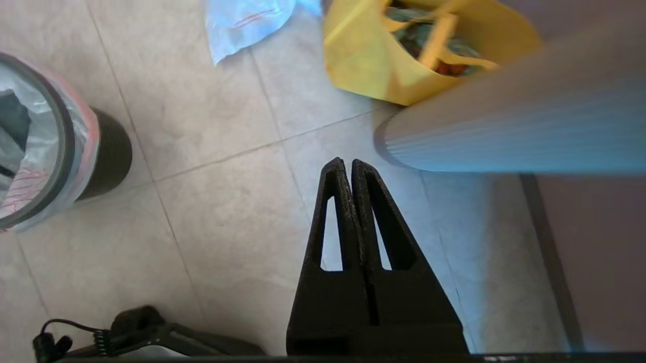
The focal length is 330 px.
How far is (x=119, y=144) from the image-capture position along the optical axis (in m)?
0.653

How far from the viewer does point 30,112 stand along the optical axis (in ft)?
1.524

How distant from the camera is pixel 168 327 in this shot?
54.2 centimetres

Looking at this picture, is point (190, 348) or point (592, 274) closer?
point (190, 348)

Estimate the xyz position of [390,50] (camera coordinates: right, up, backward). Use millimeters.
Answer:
(101, 205, -503)

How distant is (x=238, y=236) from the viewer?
0.756 m

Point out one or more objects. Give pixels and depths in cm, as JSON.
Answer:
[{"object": "bin", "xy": [108, 151], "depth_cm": 59.7}]

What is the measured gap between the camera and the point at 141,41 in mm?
702

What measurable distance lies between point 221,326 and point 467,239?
631mm

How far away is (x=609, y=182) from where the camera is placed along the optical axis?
0.599 meters

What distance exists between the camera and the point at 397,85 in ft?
1.980

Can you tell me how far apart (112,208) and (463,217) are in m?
0.823

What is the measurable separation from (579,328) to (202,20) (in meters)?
1.162

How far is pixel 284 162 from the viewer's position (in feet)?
2.517

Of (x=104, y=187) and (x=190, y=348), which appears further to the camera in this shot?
(x=104, y=187)

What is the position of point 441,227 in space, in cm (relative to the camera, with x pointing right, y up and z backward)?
(28.7, -11.2, -80.6)

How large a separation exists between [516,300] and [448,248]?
0.234 metres
